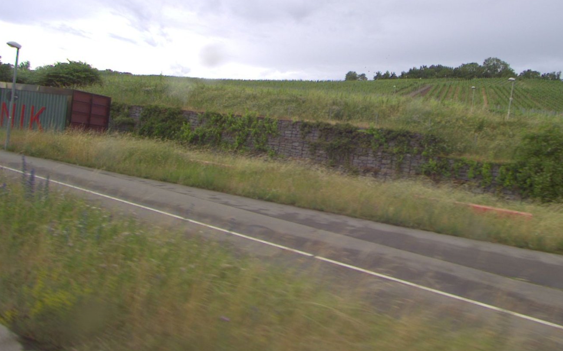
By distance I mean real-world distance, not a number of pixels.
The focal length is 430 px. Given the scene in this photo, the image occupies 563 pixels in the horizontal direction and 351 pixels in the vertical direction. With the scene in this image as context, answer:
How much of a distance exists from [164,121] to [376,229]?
2115 cm

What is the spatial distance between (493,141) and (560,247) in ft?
37.2

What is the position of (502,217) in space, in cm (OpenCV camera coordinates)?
(580, 107, 1062)

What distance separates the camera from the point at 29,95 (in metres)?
27.8

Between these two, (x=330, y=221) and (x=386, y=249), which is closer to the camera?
(x=386, y=249)

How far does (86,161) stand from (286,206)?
8525mm

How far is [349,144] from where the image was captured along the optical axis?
21.5m

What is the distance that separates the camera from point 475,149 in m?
19.3

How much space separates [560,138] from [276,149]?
13.9m

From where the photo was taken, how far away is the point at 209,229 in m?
8.48

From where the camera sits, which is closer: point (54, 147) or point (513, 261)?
point (513, 261)

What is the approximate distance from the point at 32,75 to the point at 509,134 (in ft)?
117

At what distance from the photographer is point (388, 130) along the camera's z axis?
2063 centimetres

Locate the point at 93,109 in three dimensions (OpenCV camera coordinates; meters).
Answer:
(-11.25, -3.86, 27.58)

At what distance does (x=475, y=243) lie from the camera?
32.8ft

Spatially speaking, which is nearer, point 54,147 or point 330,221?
point 330,221

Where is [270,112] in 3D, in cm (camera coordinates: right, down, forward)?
(-62, -369, 2622)

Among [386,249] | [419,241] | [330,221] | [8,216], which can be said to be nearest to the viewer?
[8,216]

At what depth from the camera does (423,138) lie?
19702mm

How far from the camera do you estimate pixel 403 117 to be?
2290 cm

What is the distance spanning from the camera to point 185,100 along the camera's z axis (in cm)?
3054

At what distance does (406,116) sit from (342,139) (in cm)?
378

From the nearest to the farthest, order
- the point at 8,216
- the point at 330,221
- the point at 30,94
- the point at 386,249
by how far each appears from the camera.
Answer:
the point at 8,216, the point at 386,249, the point at 330,221, the point at 30,94
